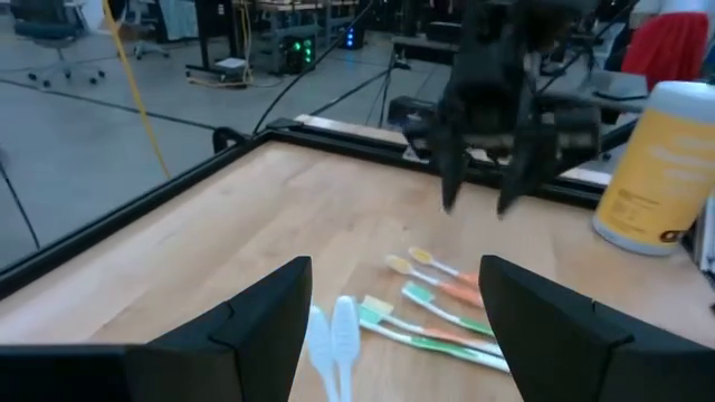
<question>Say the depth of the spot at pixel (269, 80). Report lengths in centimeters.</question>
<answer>447.3 cm</answer>
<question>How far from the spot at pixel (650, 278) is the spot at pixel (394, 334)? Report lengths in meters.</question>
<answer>0.351 m</answer>
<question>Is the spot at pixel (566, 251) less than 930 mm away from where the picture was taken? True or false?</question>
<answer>true</answer>
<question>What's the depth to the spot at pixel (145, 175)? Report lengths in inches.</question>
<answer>90.8 in</answer>
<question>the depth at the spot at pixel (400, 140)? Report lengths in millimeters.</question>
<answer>777 mm</answer>
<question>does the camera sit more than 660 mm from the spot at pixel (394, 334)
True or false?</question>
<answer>false</answer>
